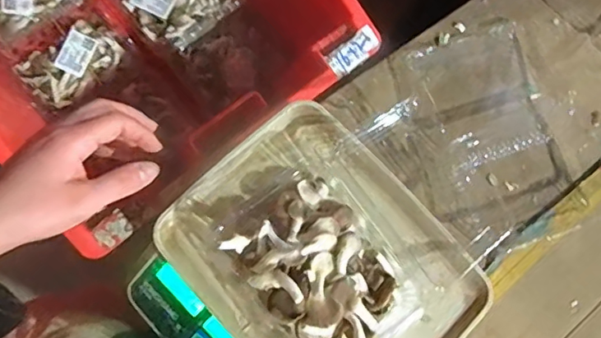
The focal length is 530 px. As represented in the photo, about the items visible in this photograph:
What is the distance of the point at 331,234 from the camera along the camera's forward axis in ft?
1.523

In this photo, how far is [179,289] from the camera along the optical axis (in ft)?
1.761

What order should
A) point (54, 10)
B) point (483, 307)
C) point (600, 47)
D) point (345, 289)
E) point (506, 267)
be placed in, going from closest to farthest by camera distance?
point (345, 289)
point (483, 307)
point (506, 267)
point (600, 47)
point (54, 10)

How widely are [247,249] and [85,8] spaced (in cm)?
57.8

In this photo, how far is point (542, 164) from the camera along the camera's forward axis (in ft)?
2.033

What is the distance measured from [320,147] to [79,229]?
0.862ft

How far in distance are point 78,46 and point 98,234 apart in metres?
0.357

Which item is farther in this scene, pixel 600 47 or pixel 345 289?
pixel 600 47

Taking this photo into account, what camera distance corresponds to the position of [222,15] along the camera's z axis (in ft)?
2.753

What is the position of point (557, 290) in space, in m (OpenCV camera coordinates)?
(0.297, 0.140, 0.583)

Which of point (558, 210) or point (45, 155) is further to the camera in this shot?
point (558, 210)

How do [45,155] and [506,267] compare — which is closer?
[45,155]

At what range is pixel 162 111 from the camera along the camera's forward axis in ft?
2.829

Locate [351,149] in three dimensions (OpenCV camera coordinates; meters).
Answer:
(0.052, -0.019, 0.528)

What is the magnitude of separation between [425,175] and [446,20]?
201 mm

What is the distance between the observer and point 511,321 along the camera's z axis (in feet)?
1.890

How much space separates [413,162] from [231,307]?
27.5 centimetres

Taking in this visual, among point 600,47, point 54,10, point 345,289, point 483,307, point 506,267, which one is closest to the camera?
point 345,289

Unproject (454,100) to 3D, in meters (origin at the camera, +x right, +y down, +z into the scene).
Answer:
(0.191, -0.084, 0.642)

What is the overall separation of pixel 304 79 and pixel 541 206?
0.321 m

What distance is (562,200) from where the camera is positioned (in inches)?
23.94

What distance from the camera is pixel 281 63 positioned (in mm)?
853

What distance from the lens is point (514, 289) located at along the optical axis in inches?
23.06
